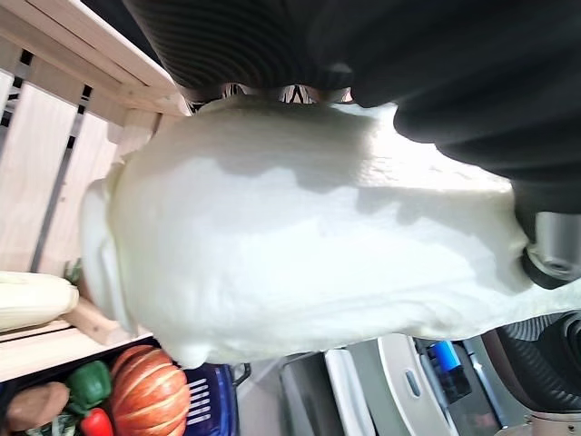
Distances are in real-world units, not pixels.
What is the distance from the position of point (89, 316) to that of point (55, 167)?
217mm

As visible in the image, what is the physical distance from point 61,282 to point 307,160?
1.550 ft

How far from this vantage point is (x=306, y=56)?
2.65 inches

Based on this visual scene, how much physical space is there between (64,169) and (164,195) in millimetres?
464

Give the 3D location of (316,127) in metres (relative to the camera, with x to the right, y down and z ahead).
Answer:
(0.006, -0.032, 0.085)

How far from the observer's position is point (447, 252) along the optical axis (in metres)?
0.094

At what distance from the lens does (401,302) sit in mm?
90

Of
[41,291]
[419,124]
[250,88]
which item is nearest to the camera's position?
[419,124]

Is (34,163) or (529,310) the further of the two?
(34,163)

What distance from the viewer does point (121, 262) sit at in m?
0.082

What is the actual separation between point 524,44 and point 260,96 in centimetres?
6.5

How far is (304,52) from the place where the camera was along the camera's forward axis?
65mm

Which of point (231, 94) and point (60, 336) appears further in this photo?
point (60, 336)

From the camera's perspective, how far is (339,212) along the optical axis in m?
0.082

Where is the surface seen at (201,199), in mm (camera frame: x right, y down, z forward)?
(-25, -9, 74)

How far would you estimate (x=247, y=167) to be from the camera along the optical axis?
0.254ft

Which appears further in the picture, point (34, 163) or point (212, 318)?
point (34, 163)

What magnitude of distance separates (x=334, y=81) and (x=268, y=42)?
0.024 metres

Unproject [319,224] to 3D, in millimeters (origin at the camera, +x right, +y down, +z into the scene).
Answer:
(6, -3, 81)

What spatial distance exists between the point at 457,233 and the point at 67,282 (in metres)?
0.518

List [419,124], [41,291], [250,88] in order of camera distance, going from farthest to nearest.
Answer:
[41,291]
[250,88]
[419,124]

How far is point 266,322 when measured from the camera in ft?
0.260

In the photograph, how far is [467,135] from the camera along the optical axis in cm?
6.1
